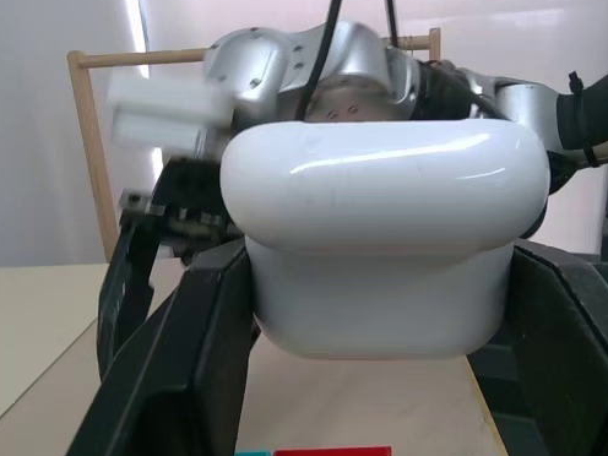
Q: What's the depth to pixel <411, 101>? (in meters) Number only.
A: 0.268
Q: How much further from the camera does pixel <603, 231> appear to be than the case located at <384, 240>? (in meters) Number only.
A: 1.085
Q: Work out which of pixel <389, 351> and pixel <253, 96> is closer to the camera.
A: pixel <389, 351>
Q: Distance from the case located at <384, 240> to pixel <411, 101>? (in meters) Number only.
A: 0.210
